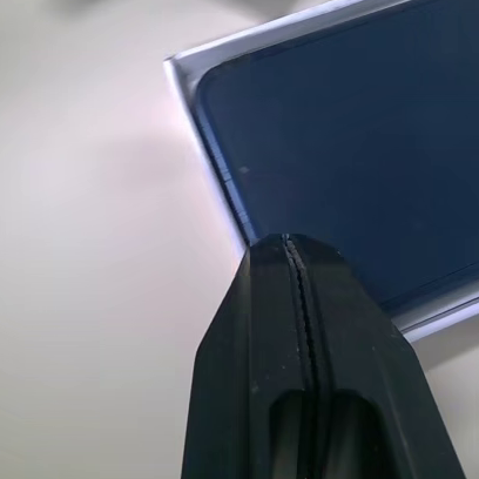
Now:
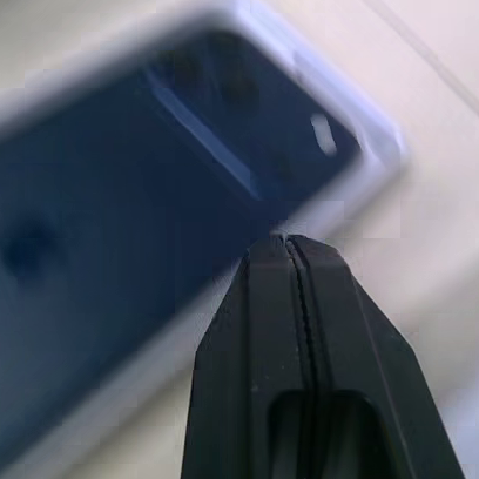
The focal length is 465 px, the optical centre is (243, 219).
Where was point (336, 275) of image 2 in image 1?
on the gripper
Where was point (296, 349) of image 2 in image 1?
on the gripper
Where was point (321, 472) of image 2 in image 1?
on the gripper
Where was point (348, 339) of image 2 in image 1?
on the gripper
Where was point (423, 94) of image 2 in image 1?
out of view
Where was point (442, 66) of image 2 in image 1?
out of view
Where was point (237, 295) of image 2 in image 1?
on the gripper
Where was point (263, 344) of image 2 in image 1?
on the gripper
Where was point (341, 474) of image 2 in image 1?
on the gripper
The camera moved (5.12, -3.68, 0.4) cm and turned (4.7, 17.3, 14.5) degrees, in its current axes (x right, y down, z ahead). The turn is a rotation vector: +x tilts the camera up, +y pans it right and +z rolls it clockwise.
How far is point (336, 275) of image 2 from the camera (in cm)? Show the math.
Same point in image 1: it moves with the camera, so can't triangulate
Estimated depth ~ 7.5 cm
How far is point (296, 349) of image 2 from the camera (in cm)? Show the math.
Same point in image 1: it moves with the camera, so can't triangulate
Estimated depth ~ 6.2 cm
